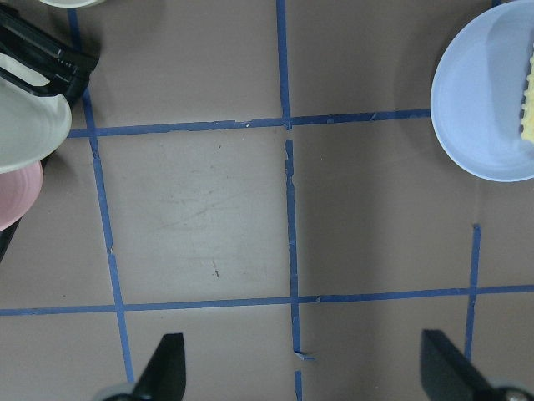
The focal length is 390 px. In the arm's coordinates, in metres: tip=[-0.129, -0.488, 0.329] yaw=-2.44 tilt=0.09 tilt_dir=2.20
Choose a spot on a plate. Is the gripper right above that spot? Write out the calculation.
Plate: pixel (479, 85)
Spot straight below the gripper: (282, 194)
Offset right in the picture ≈ 0.234 m
Offset up in the picture ≈ 0.128 m
Picture right, in the arm's axes = (cos(yaw), sin(yaw)) = (cos(-2.44), sin(-2.44)) = (-0.764, -0.645)
Picture up, in the arm's axes = (-sin(yaw), cos(yaw)) = (0.645, -0.764)
Move = offset right · picture right + offset up · picture up = 0.234 · (-0.764, -0.645) + 0.128 · (0.645, -0.764) = (-0.096, -0.249) m
Goal = tip + move = (-0.129, -0.488) + (-0.096, -0.249) = (-0.225, -0.737) m
Distance to move = √((-0.096)² + (-0.249)²) = 0.267 m
Lined up (within 0.02 m)? 0.267 ≥ 0.02, so no
